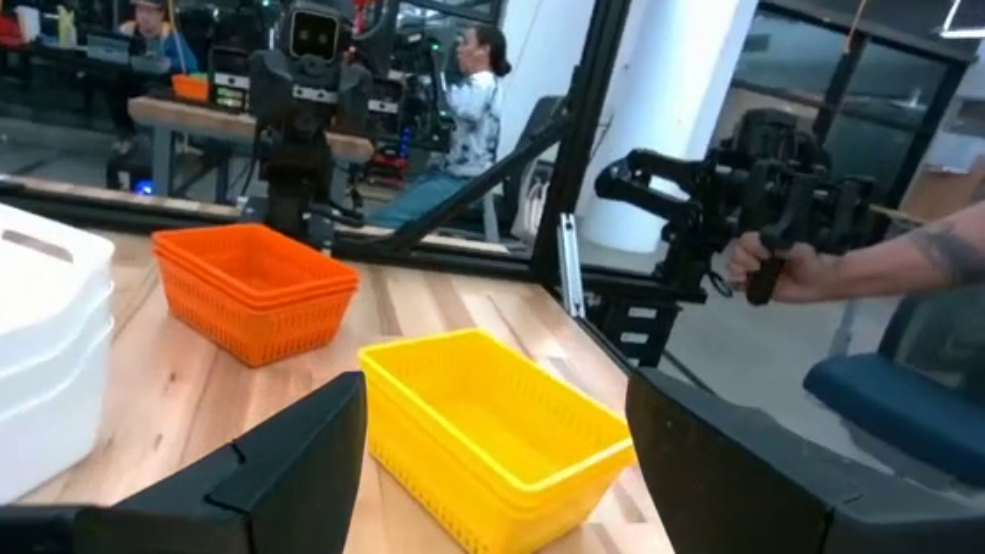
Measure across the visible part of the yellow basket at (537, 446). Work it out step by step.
True span ≈ 12.3 cm
Edge pixels: (412, 495), (541, 369)
Span in pixels = √((541 − 412)² + (495 − 369)²) = 180 px
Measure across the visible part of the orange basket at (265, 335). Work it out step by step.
True span ≈ 14.7 cm
Edge pixels: (169, 303), (335, 333)
Span in pixels = √((335 − 169)² + (333 − 303)²) = 169 px
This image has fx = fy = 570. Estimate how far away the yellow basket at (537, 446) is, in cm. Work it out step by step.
Distance = focal length × true span ÷ span in pixels = 570 × 12.3 ÷ 180 = 39.0 cm
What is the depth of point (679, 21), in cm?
490.2
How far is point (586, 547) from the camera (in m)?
0.349
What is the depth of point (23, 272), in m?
0.291
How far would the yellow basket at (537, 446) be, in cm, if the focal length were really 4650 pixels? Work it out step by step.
Distance = focal length × true span ÷ span in pixels = 4650 × 12.3 ÷ 180 = 317.8 cm
